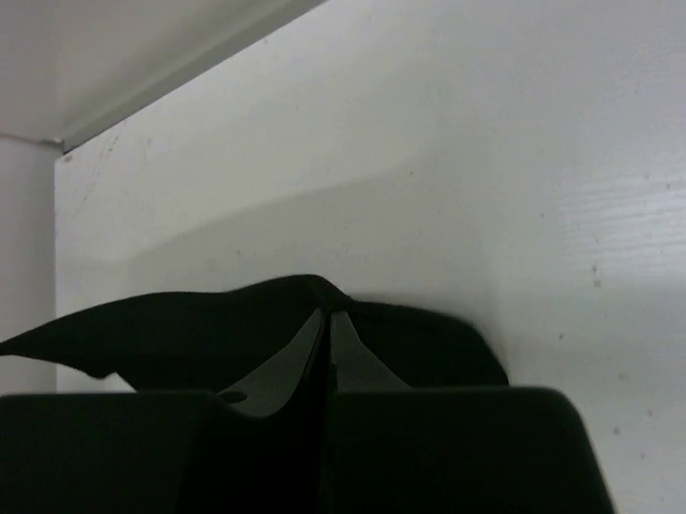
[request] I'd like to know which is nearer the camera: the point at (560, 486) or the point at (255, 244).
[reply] the point at (560, 486)
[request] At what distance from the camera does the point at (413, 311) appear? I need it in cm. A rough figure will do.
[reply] 29 cm
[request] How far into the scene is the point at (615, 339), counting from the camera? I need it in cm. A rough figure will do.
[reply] 22 cm
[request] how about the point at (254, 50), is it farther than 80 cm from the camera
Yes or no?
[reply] no
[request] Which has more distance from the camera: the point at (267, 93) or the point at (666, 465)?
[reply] the point at (267, 93)
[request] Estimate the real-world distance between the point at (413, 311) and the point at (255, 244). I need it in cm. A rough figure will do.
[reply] 17 cm
